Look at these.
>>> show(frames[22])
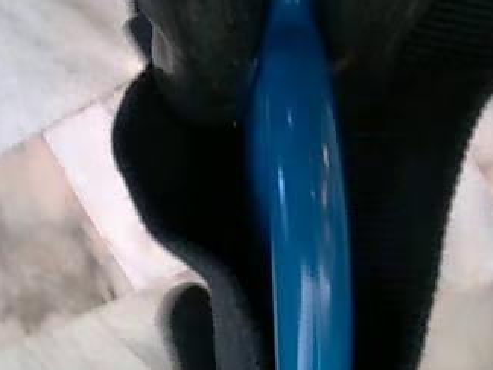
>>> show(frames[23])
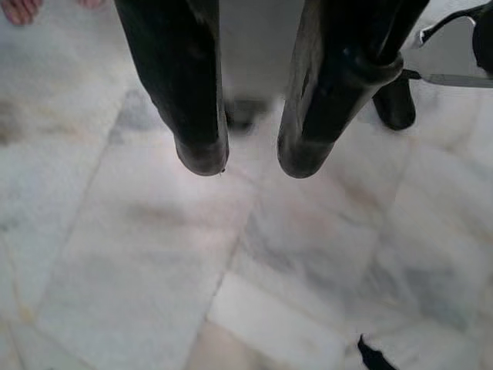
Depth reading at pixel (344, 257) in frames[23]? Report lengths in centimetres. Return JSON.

{"estimate_cm": 63.7}

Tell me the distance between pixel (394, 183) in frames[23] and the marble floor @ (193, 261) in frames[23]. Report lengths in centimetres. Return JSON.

{"estimate_cm": 44.2}

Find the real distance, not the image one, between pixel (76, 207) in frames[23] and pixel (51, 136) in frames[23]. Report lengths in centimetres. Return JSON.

{"estimate_cm": 14.8}

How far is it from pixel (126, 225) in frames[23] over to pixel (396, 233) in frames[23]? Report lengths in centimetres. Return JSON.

{"estimate_cm": 55.4}

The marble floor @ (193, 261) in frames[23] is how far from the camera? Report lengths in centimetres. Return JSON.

{"estimate_cm": 62.1}

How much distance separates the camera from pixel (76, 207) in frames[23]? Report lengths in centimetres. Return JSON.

{"estimate_cm": 61.1}

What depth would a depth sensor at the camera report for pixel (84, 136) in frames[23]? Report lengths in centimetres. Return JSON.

{"estimate_cm": 60.6}

